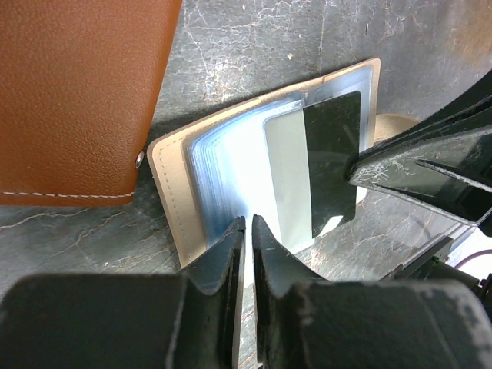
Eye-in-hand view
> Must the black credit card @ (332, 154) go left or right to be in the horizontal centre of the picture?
left
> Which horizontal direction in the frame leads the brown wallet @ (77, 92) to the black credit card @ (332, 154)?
right
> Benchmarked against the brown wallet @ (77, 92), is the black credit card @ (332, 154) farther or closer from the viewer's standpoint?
farther
